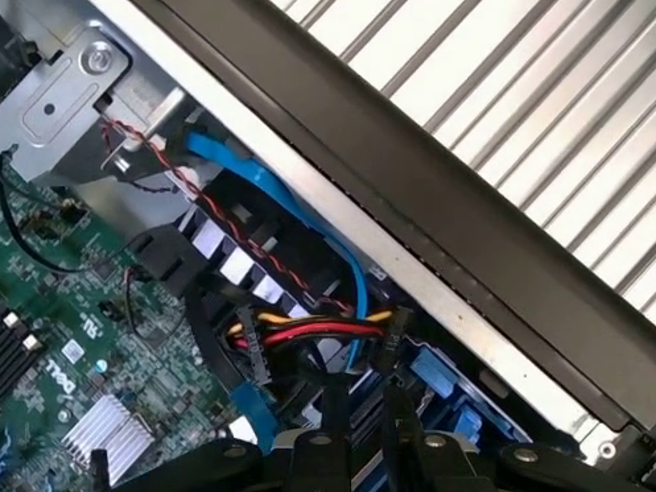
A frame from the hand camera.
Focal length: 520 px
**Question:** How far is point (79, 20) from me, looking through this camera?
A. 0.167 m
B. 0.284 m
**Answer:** B

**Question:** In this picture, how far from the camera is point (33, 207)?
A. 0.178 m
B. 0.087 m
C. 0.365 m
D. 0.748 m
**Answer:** C

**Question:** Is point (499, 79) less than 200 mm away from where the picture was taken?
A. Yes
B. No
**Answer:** B

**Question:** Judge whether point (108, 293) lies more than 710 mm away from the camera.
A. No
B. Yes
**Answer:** A

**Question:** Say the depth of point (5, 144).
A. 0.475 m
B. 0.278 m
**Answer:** B

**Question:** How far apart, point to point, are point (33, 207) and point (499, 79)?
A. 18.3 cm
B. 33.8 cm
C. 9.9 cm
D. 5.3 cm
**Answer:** B

